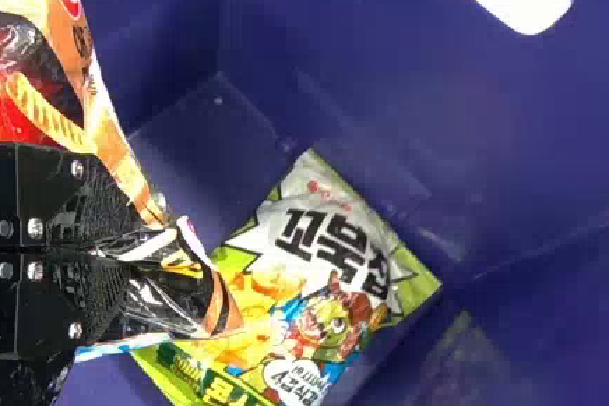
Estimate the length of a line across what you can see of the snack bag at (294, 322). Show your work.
Actual size ≈ 12.4 cm
Opposite edges: (214, 252), (345, 367)
Size in pixels = sqrt((345 - 214)^2 + (367 - 252)^2) = 174 px
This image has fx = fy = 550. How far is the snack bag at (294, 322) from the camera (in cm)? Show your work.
Distance = focal length * actual size / size in pixels = 550 * 12.4 / 174 = 39.2 cm
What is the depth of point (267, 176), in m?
0.45
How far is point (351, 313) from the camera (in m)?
0.39
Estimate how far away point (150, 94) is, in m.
0.41
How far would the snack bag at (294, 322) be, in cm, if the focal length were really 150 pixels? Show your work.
Distance = focal length * actual size / size in pixels = 150 * 12.4 / 174 = 10.7 cm
